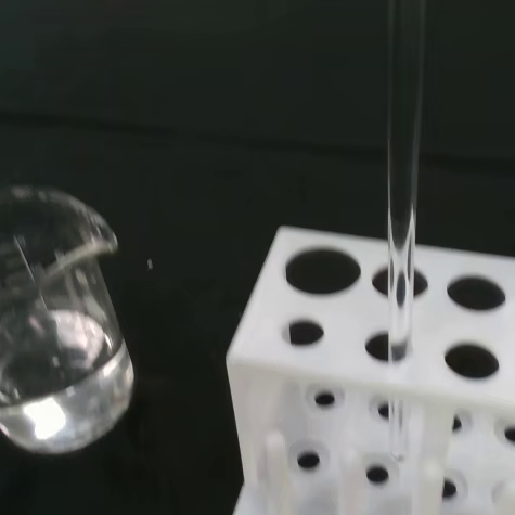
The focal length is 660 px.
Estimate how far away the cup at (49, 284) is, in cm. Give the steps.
Physical size ≈ 11.7 cm
Endpoints: (49, 189), (49, 452)
Size in the image = 452 - 189 = 263 px
Distance = focal length · physical size / size in the image = 660 · 11.7 / 263 = 29.4 cm
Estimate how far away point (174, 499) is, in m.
0.284
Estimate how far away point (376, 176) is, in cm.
45.1
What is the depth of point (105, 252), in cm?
26.4
